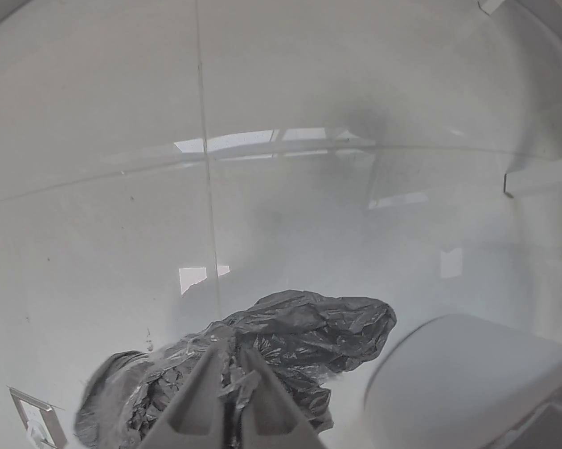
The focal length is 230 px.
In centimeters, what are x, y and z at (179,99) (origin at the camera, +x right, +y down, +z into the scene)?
(-10.0, -13.2, 20.5)

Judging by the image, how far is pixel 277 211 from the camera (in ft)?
0.704

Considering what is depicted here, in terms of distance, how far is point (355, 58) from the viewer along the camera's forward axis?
0.227m

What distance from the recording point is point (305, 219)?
0.713 feet

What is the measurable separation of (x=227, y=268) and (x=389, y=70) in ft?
0.927

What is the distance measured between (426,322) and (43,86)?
57.7 cm

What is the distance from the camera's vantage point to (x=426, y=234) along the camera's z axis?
23.3 centimetres

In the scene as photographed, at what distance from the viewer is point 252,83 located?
0.700 feet

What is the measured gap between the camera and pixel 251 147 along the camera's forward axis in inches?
8.36

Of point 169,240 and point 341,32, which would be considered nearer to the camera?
point 169,240

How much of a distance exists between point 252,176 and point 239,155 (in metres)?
0.024

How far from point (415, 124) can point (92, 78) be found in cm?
38.1

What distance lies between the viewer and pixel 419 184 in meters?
0.232

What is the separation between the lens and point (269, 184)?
0.702ft

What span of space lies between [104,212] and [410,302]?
0.338 meters

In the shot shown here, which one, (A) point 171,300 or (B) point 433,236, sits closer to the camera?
(A) point 171,300

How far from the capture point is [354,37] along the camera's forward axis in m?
0.228

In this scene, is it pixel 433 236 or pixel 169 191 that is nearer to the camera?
pixel 169 191

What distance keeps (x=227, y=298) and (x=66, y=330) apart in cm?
21.0

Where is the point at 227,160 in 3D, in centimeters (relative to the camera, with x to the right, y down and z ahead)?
(-4.9, -6.1, 21.0)

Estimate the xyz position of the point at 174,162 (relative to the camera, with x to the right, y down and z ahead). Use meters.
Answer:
(-0.102, -0.062, 0.204)
